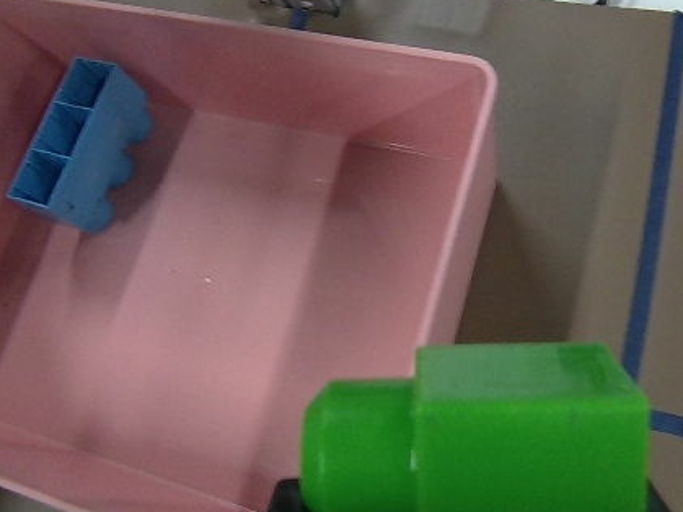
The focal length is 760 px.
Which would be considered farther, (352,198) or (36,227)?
(36,227)

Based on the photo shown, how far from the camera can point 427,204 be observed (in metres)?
0.439

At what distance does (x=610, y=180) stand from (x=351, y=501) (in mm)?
329

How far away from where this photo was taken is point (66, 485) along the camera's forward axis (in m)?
0.374

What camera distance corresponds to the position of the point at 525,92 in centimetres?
44.6

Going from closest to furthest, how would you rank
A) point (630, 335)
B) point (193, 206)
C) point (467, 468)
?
point (467, 468)
point (630, 335)
point (193, 206)

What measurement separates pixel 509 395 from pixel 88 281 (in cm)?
40.6

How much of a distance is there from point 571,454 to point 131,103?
41.2 centimetres

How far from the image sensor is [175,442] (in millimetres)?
440

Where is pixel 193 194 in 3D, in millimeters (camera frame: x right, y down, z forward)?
(-93, -39, 487)

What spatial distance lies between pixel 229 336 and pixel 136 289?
0.071 metres

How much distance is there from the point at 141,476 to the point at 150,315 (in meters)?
0.093

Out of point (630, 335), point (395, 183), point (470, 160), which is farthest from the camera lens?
point (395, 183)

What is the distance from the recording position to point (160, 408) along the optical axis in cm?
44.9

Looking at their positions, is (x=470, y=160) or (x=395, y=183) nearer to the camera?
(x=470, y=160)

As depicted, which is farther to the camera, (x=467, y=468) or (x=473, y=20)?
(x=473, y=20)

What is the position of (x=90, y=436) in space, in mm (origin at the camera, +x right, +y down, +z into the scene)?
(-145, 105, 457)

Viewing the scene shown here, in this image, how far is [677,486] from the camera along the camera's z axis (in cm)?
35.9

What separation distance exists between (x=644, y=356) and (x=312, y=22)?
29.7cm

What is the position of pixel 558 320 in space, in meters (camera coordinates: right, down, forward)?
(0.116, 0.035, 0.400)

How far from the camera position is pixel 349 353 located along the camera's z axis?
1.395 feet

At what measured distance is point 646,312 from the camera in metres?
0.388

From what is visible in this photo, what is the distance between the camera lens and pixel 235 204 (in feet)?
1.560
